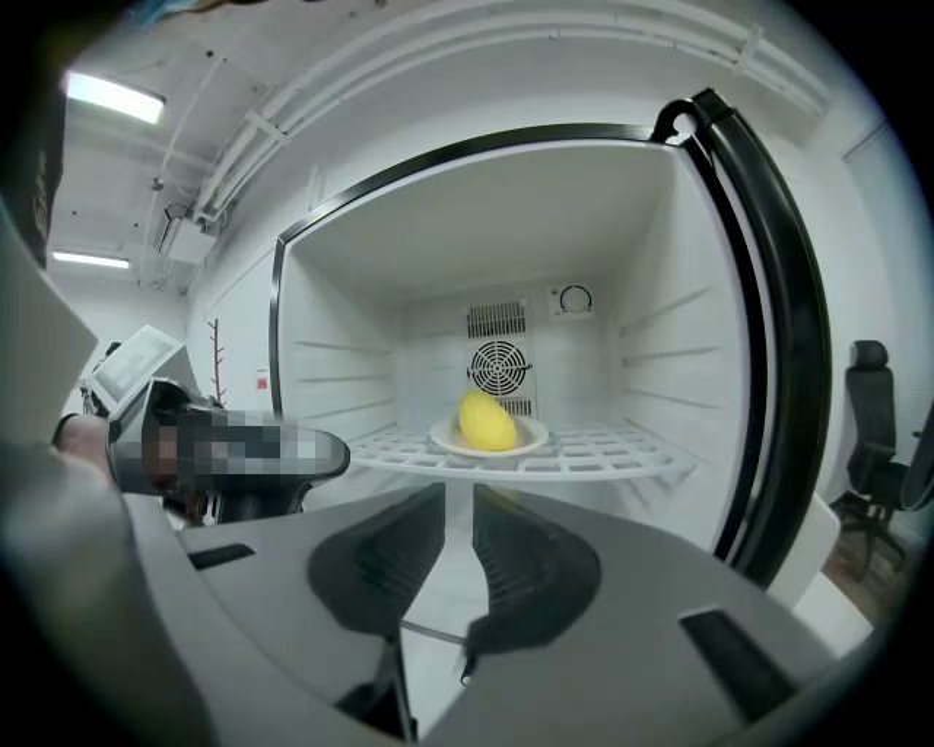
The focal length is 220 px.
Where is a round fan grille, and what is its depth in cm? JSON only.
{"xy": [498, 369], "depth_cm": 31.8}
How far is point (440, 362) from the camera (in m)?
0.353
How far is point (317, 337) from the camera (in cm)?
22.2
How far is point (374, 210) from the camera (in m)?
0.159
